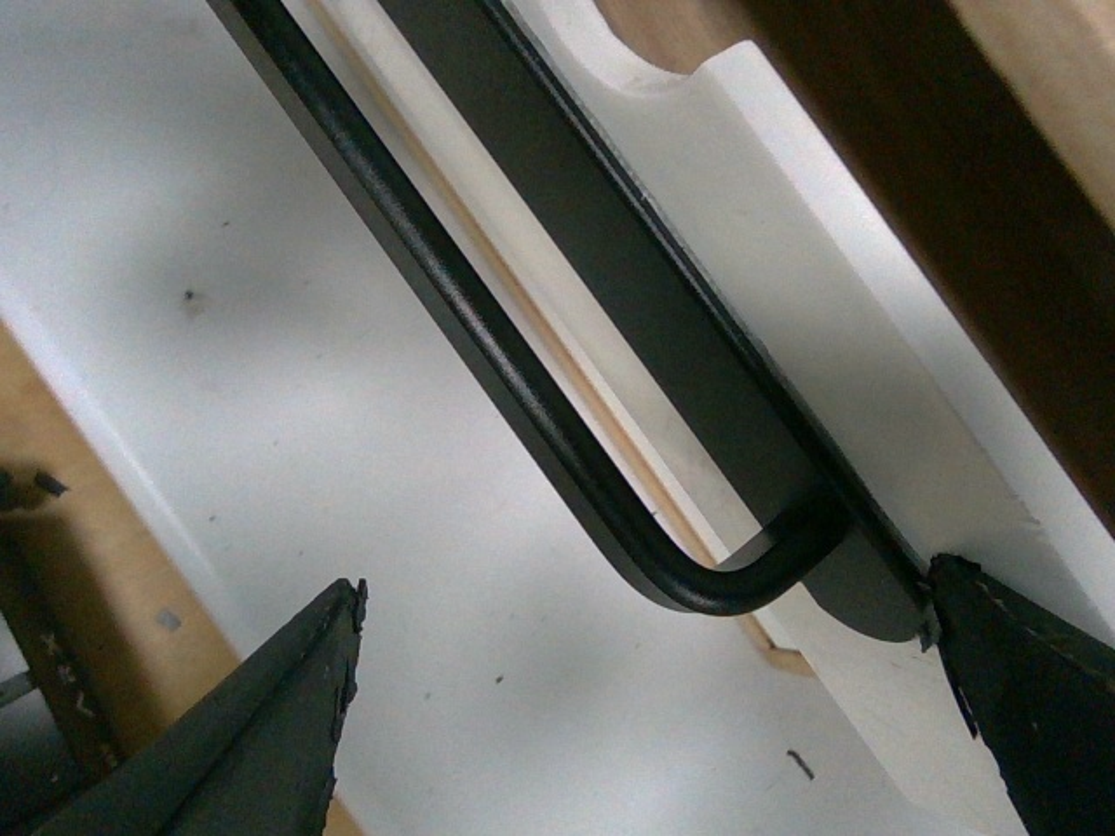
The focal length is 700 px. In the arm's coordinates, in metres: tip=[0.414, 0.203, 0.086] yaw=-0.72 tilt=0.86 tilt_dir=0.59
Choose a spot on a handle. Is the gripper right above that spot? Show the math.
Handle: pixel (473, 349)
Spot straight below the gripper: (612, 581)
Error right in the picture ~ -0.025 m
Error up in the picture ~ 0.029 m
Picture right, in the arm's axes = (cos(yaw), sin(yaw)) = (cos(-0.72), sin(-0.72)) = (0.752, -0.659)
Picture up, in the arm's axes = (-sin(yaw), cos(yaw)) = (0.659, 0.752)
Move = error right * picture right + error up * picture up = -0.025 * (0.752, -0.659) + 0.029 * (0.659, 0.752) = (0.000, 0.038) m
New position = tip + move = (0.414, 0.203) + (0.000, 0.038) = (0.414, 0.241) m
Distance to move = sqrt(0.000**2 + 0.038**2) = 0.038 m
Lined up (within 0.02 m)? 0.038 >= 0.02, so no
